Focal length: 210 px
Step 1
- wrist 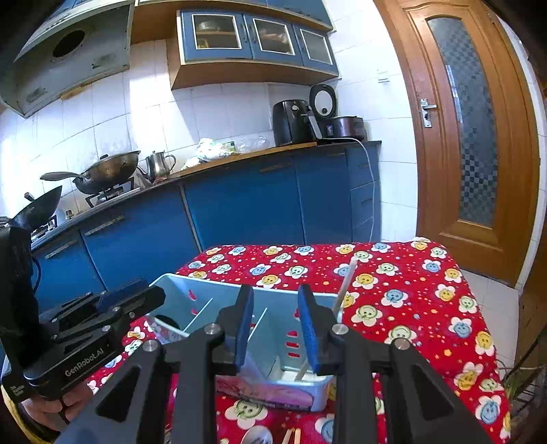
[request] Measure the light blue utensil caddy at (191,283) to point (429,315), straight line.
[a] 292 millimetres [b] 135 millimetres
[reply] [a]
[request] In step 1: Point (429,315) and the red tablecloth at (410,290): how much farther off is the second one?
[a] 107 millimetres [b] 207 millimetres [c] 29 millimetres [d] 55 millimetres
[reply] [d]
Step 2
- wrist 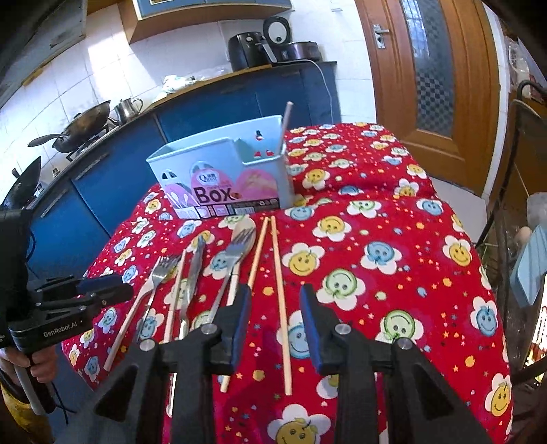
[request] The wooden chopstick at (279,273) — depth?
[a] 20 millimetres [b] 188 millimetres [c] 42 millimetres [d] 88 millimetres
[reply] [b]
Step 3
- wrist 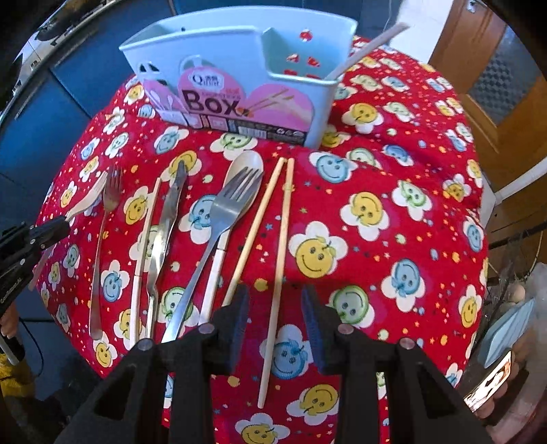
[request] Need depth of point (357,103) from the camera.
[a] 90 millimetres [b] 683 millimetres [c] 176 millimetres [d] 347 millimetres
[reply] [c]
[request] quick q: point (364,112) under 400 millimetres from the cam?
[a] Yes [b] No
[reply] [a]
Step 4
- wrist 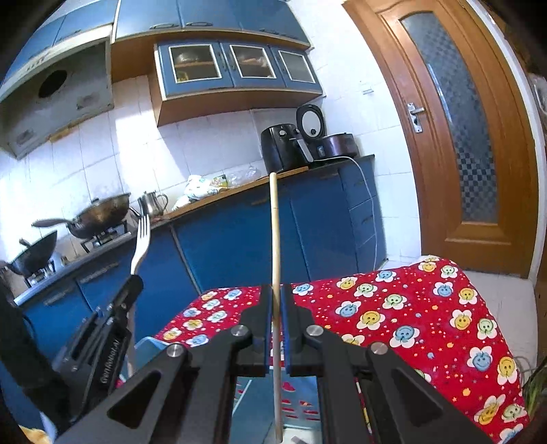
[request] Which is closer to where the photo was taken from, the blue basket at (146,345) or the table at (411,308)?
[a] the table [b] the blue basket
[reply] [b]
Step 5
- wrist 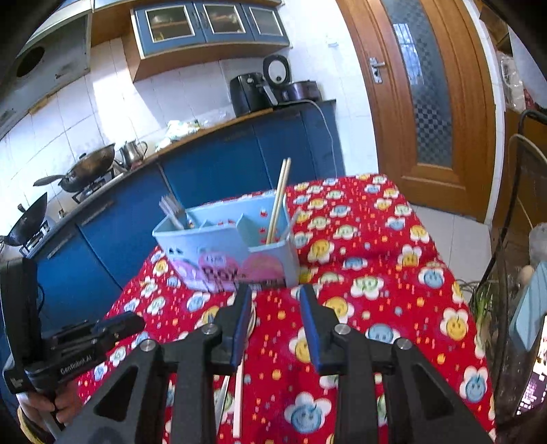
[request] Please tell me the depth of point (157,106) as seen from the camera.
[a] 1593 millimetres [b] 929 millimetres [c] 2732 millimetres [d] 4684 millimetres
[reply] [b]
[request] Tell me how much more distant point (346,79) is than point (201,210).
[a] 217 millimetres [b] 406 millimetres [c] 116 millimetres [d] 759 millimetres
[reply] [d]
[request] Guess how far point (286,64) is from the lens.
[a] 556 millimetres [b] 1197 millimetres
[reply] [b]
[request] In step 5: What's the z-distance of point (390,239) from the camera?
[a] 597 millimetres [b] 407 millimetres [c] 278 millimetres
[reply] [c]
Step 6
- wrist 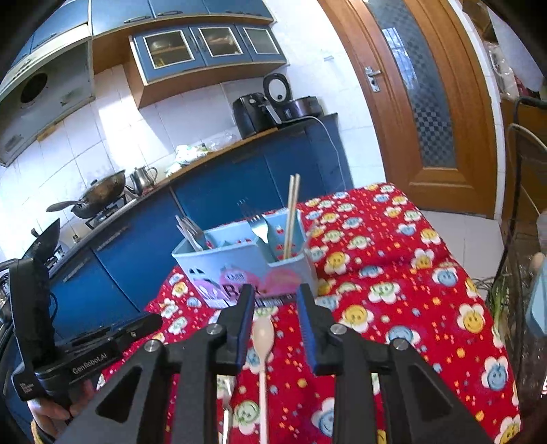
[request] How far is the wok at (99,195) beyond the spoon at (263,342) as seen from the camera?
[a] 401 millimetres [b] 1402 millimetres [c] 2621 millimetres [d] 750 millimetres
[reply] [a]
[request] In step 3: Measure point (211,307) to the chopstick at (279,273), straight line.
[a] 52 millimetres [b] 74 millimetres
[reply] [a]
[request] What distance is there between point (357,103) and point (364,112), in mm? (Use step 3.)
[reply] 16 millimetres
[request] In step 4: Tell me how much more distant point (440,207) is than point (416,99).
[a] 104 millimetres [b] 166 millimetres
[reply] [b]
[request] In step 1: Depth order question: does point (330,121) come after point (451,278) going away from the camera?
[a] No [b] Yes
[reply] [b]
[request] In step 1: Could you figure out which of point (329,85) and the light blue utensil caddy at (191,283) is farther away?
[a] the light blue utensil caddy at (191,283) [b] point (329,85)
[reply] [b]
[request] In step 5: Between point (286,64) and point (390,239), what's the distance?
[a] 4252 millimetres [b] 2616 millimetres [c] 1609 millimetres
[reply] [c]
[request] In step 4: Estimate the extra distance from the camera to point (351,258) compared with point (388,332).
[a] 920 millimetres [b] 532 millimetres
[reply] [a]
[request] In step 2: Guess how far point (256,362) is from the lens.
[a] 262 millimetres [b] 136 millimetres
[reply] [b]
